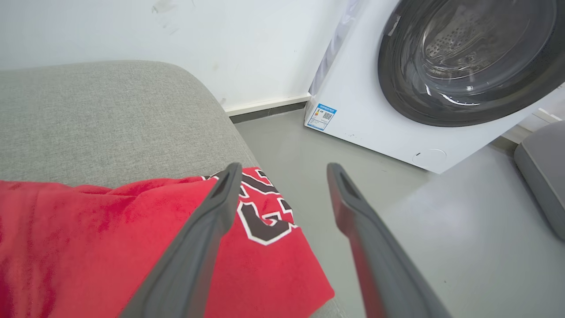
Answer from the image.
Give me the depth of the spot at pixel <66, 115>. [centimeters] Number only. 21.2
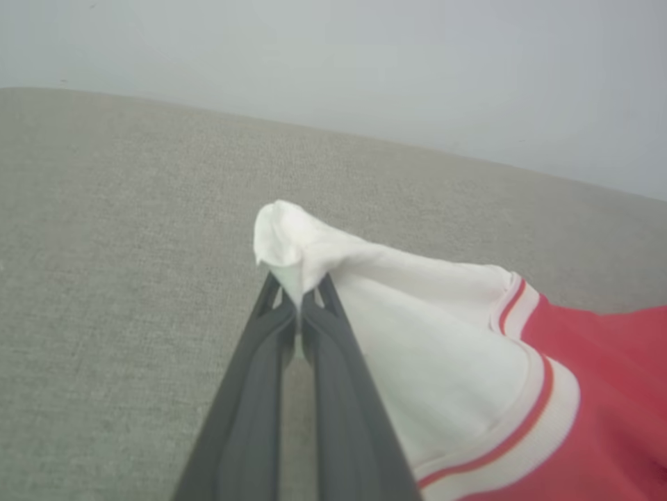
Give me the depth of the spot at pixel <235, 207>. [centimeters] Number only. 24.4
